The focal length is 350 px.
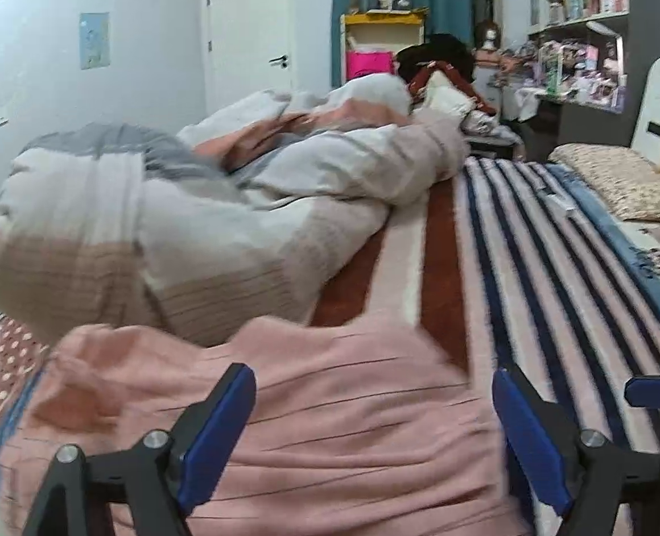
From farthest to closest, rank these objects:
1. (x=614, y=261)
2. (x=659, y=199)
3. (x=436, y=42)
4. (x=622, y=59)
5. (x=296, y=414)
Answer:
(x=436, y=42) → (x=622, y=59) → (x=659, y=199) → (x=614, y=261) → (x=296, y=414)

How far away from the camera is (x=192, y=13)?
2.444 m

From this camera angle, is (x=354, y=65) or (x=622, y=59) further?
(x=354, y=65)

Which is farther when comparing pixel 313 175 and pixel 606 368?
pixel 313 175

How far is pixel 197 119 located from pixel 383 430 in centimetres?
343.0

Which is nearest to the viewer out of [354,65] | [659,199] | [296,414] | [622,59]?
[296,414]

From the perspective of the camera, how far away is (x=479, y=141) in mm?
1750

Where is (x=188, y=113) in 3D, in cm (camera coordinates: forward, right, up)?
(278.3, -133.2, 139.0)

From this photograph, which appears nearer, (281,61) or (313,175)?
(313,175)

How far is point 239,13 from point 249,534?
11.614 ft

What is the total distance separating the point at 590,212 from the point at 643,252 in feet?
0.763

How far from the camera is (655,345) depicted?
366 millimetres

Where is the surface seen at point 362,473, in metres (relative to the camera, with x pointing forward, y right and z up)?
(0.125, 0.011, -0.085)

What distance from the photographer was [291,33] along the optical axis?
2564mm

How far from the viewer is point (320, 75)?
2.735 metres

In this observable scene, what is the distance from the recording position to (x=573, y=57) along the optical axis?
4.908ft

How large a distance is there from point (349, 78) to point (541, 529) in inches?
112.13

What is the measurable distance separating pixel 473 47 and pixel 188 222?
9.765ft

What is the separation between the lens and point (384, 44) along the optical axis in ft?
7.739

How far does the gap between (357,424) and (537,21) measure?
3.071m

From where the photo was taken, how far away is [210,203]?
1.349 ft

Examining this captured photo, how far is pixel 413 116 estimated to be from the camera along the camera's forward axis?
910 millimetres

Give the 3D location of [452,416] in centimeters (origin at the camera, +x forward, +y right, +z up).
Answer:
(14.6, 5.6, -7.0)
